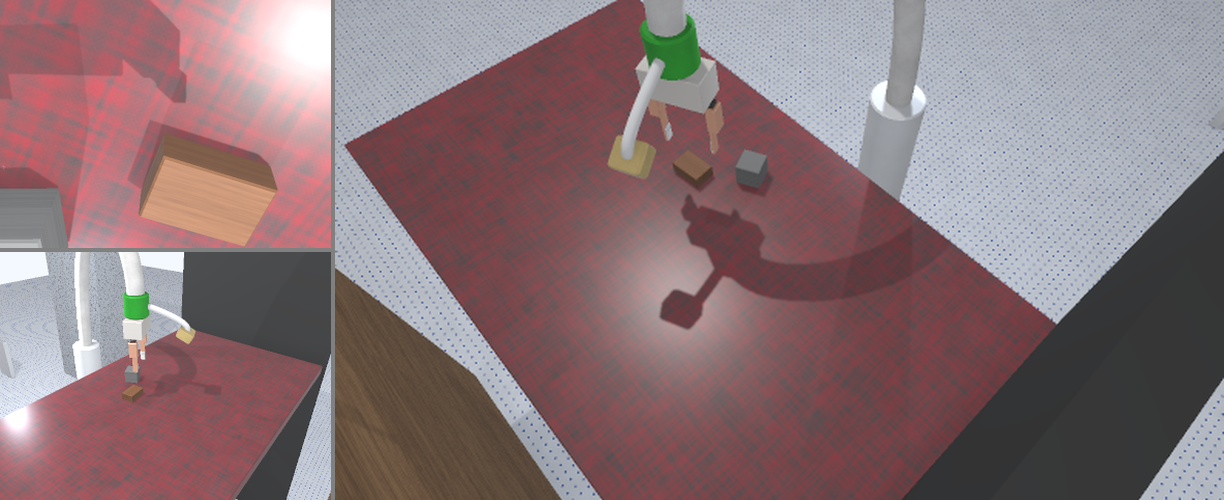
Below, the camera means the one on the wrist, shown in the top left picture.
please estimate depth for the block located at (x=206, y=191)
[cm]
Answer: Approx. 19.3 centimeters.
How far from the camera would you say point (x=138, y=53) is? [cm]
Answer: Approx. 18.5 centimeters.
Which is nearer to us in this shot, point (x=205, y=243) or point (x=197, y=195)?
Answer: Point (x=197, y=195).
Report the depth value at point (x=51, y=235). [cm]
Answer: Approx. 20.4 centimeters.
